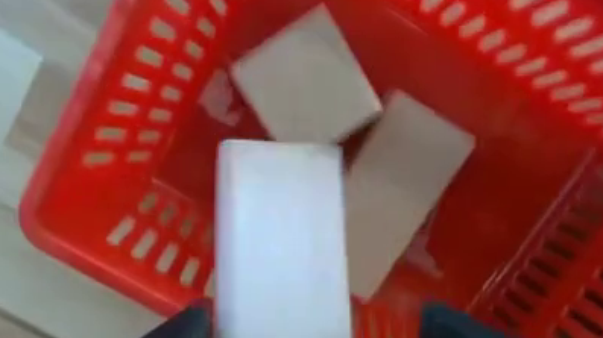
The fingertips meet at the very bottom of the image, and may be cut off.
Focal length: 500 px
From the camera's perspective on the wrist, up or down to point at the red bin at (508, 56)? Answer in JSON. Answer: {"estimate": "up"}
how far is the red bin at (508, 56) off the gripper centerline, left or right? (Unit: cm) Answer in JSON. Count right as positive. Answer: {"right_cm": 5.8}
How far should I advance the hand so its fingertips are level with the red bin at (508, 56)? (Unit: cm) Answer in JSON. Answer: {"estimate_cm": 5.8}
